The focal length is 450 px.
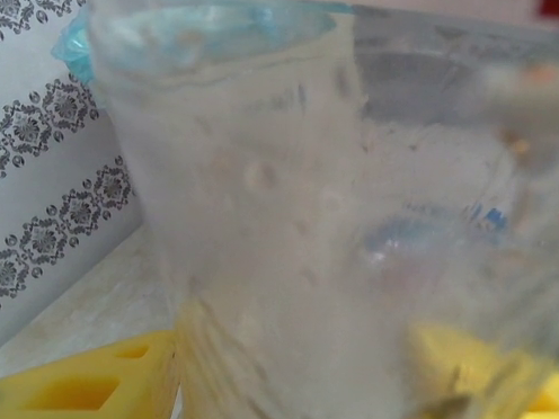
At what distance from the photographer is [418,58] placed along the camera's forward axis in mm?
240

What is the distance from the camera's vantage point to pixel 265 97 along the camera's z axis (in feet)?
0.768

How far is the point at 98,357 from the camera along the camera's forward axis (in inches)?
3.03

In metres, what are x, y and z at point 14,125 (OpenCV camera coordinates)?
(-0.318, -0.101, 0.527)

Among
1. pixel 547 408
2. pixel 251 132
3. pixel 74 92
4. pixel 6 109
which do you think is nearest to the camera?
pixel 547 408

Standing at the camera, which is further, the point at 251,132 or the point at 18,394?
the point at 251,132

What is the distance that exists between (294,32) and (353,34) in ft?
0.106

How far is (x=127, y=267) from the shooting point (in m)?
0.608

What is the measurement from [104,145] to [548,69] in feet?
1.825

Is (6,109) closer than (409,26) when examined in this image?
No

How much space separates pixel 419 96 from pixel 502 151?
5.7 cm

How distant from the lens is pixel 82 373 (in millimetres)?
72

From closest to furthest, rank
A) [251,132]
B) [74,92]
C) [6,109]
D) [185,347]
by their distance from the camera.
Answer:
[185,347] < [251,132] < [6,109] < [74,92]

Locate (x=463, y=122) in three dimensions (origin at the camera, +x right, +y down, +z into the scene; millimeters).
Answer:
(102, -49, 242)

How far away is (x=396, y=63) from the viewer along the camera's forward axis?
0.786ft

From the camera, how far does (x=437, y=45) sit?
0.240 meters

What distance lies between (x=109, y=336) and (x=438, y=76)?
0.449m

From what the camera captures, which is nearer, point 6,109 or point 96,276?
point 6,109

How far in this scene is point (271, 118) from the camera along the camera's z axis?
23.4 cm

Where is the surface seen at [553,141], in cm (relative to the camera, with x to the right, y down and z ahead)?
(15.9, -3.9, 25.0)

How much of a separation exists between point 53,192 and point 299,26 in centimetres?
46.7

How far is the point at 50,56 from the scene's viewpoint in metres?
0.548
